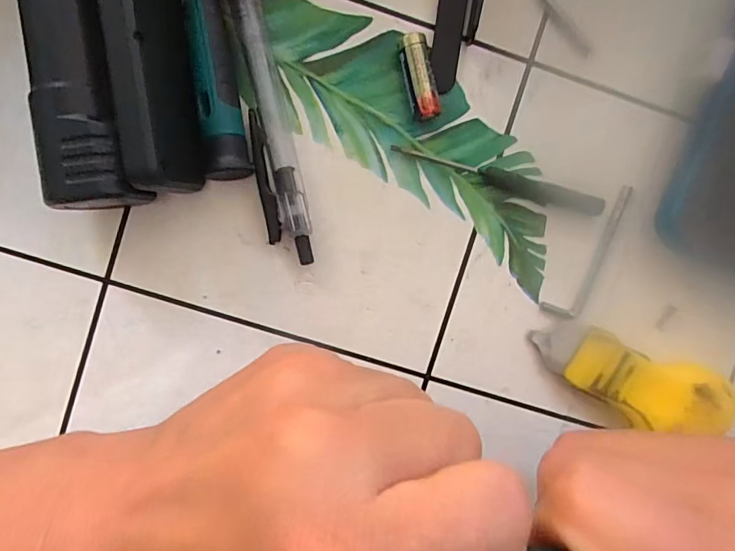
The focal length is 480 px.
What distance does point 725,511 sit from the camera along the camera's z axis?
9.8 centimetres

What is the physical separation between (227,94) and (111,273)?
75mm

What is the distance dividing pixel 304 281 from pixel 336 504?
9.8 centimetres

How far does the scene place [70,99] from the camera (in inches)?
5.53

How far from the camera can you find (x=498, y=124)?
17.3cm

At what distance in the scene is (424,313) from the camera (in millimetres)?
176

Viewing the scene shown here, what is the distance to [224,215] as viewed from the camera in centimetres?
16.9

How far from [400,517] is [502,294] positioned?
10.9cm

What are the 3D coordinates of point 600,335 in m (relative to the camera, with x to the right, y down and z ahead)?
(0.084, 0.022, 0.173)

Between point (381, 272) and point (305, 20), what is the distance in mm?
93

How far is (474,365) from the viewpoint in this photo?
0.18m

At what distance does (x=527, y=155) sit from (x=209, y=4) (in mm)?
120

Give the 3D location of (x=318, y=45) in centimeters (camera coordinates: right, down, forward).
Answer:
(-1.7, -8.2, 16.8)

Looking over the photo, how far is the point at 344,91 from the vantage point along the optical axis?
0.17 metres

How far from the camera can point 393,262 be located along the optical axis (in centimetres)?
17.5

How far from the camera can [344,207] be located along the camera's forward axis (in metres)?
0.17

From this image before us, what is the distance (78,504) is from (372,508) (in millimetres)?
76

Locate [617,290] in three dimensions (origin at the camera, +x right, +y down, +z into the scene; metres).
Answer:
(0.093, 0.006, 0.179)
